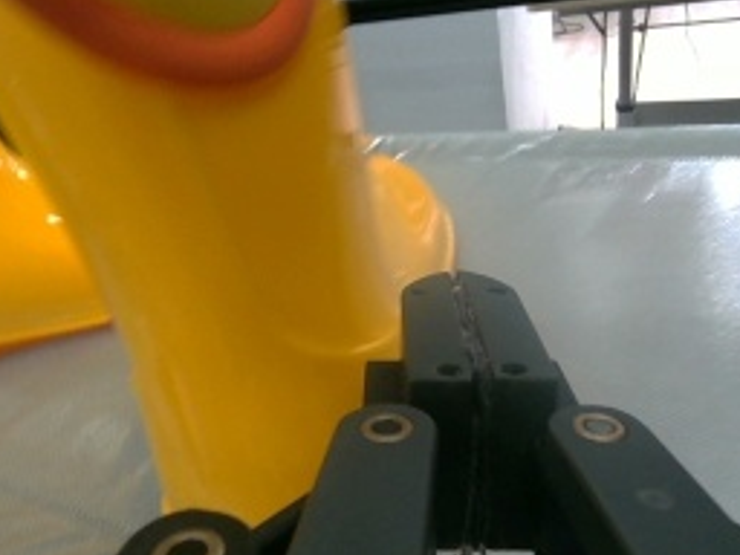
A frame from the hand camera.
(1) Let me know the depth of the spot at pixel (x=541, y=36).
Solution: 199.1 cm
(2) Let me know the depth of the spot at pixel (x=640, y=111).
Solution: 150.8 cm
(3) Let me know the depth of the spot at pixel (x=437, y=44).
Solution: 154.0 cm
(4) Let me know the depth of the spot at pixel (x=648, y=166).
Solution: 25.5 cm
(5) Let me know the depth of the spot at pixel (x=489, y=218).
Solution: 25.5 cm
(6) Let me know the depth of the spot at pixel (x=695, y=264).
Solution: 20.0 cm
